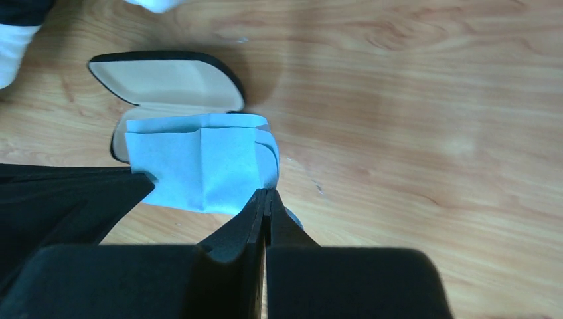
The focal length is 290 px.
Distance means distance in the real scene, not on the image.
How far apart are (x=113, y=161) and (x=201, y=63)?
236mm

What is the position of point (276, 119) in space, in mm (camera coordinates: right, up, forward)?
(-2, 33, 242)

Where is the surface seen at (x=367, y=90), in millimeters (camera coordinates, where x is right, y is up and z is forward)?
(63, 48, 202)

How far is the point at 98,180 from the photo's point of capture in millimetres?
147

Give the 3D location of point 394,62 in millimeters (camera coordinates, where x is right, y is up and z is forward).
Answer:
(77, 63, 189)

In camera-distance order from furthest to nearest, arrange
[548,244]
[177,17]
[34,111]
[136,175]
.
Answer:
[34,111]
[177,17]
[548,244]
[136,175]

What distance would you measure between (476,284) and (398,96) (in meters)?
0.15

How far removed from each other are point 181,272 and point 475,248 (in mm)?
240

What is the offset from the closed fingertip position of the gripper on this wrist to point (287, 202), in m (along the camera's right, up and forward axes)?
(0.014, -0.022, 0.117)

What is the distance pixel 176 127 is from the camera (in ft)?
0.55

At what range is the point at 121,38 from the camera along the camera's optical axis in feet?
0.94

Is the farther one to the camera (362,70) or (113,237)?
(113,237)

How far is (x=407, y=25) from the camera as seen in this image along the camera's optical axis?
0.585 feet

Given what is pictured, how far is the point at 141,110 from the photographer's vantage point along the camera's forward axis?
0.30 m

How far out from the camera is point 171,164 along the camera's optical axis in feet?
0.56

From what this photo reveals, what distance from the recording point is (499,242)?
0.20 metres

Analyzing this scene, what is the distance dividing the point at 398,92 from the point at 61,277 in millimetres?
202

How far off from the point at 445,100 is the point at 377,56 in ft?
0.17

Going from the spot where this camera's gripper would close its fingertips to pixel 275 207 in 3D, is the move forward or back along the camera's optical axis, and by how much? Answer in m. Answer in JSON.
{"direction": "back", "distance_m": 0.034}

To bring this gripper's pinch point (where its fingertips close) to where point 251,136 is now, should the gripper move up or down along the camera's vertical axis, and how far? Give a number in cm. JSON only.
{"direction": "up", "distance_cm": 3.1}

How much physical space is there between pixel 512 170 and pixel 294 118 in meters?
0.15

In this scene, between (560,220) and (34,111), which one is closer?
(560,220)

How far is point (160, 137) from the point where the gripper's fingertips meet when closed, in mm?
71

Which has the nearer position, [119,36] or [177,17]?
[177,17]

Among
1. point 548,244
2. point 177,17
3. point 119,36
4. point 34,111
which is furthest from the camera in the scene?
point 34,111

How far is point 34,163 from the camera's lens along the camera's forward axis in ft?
1.51

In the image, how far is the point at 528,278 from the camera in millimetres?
198
